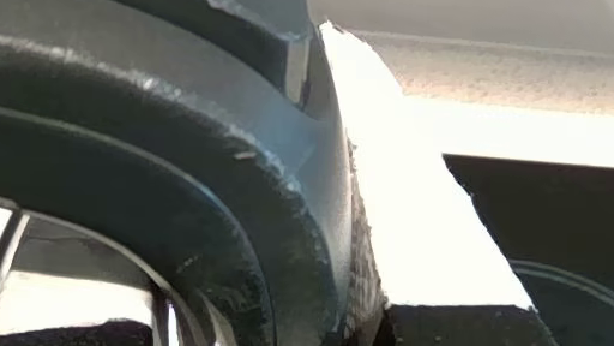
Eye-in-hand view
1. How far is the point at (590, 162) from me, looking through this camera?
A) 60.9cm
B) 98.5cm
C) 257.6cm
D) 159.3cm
A
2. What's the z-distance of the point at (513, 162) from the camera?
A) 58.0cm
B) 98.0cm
A
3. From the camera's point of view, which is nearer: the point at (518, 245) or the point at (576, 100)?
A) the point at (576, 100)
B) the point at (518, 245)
B
